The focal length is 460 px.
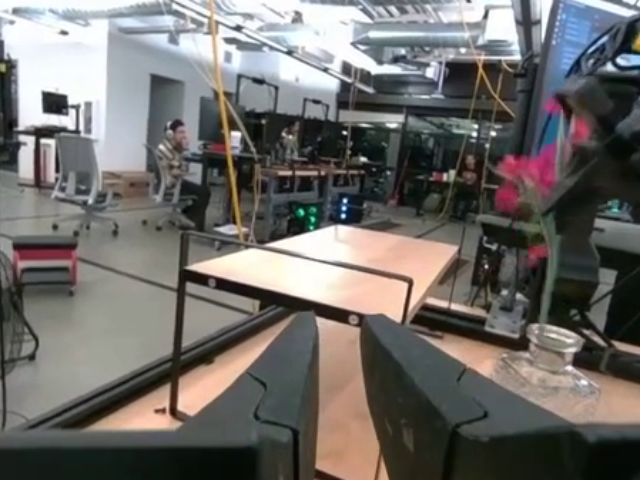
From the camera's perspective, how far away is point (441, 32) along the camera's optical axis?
4965 mm

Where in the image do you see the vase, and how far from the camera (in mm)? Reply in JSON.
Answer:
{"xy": [549, 358], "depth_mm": 407}

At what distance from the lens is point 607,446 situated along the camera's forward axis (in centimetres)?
3.6

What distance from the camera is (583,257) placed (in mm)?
666

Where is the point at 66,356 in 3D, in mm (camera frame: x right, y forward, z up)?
(-1200, 2096, -552)

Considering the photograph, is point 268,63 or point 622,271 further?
point 268,63

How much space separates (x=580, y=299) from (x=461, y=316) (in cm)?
17.4

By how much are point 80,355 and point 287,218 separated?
320.8 centimetres

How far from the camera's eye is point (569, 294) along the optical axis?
67.3 cm

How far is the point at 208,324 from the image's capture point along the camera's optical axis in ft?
8.749

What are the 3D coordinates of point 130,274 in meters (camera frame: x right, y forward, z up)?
(-1.429, 3.386, -0.257)

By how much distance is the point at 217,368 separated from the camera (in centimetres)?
53.0

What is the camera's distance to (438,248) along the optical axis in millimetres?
657

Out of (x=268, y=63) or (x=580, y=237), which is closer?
(x=580, y=237)

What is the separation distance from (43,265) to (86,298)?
338mm

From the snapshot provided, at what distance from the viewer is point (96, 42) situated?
16.035 ft

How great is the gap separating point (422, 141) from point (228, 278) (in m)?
5.112

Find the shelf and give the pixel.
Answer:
[325, 269]

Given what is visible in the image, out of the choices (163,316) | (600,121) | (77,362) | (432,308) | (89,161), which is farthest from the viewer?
(89,161)
